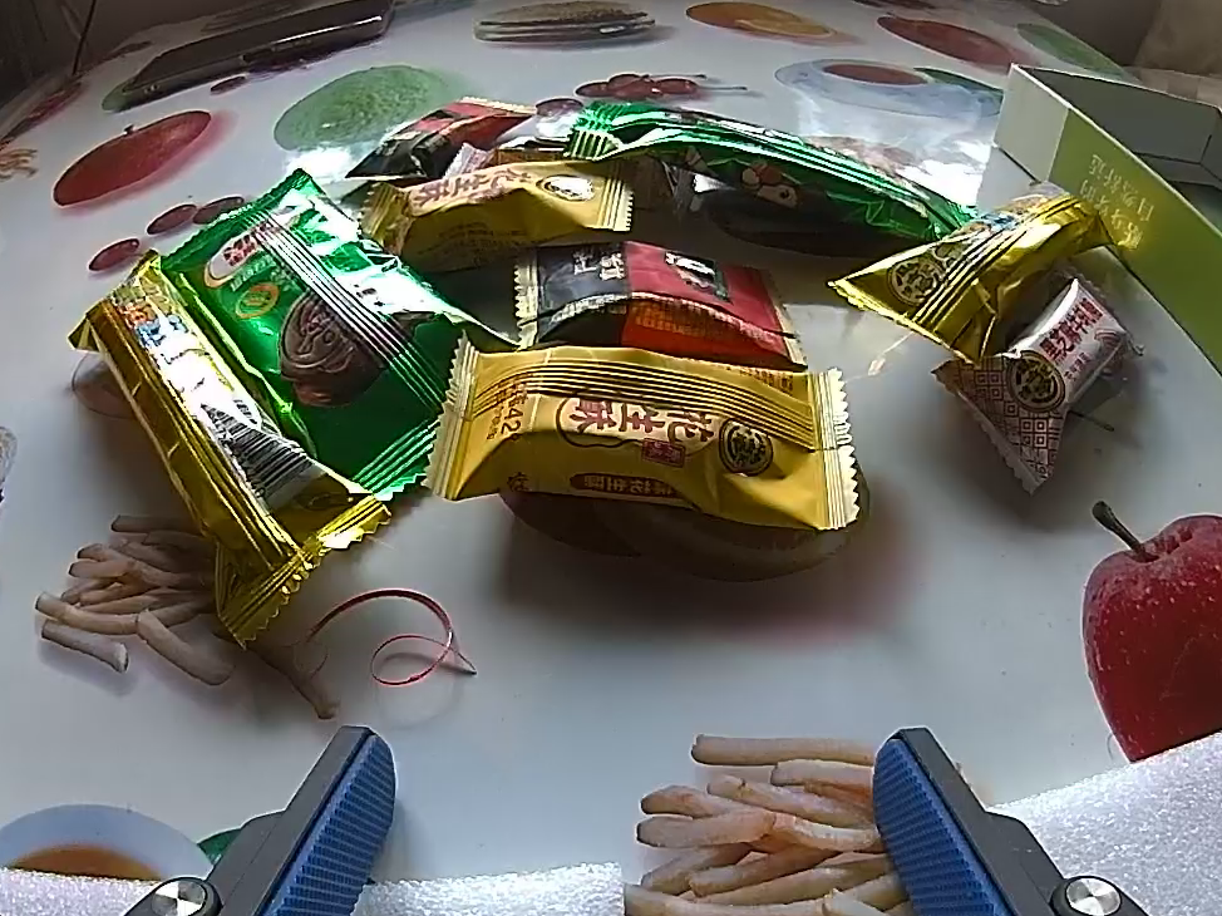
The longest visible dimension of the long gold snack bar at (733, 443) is 7.9cm.
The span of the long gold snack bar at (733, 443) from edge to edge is 2.9cm.
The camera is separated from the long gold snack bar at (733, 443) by 14.0cm.
